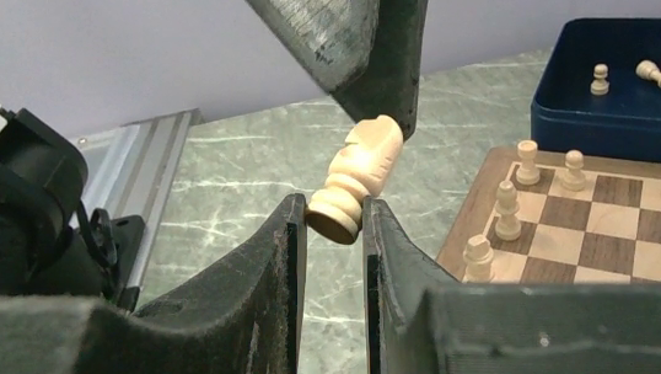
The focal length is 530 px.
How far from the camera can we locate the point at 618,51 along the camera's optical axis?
508 millimetres

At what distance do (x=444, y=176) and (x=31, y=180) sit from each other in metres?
0.305

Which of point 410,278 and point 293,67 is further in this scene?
point 293,67

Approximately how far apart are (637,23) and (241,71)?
0.425 metres

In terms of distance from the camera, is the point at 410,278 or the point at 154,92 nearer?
the point at 410,278

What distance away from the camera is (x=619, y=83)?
504 mm

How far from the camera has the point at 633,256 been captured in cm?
31.6

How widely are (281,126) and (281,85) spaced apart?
8.1cm

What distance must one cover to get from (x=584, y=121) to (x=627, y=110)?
0.394 ft

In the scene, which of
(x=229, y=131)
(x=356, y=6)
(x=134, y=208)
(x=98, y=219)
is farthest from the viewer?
(x=229, y=131)

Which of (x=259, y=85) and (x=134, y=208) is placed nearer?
(x=134, y=208)

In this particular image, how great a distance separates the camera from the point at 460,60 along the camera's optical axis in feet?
2.042

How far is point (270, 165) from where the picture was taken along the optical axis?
52.8 centimetres

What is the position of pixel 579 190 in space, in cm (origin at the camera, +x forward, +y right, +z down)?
(36.8, 17.6, 0.2)

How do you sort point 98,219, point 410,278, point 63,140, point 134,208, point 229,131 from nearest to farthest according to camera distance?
point 410,278 → point 63,140 → point 98,219 → point 134,208 → point 229,131

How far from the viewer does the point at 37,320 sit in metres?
0.035

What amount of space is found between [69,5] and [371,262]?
59.1 centimetres

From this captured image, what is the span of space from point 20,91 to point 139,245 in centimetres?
29.6

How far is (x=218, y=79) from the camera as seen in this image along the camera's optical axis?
630mm

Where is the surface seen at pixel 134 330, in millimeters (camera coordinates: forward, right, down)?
(34, -12, 9)

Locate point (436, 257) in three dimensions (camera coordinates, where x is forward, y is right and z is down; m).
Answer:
(0.387, 0.077, 0.050)

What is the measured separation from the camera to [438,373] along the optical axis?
0.032 metres

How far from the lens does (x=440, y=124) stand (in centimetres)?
51.9
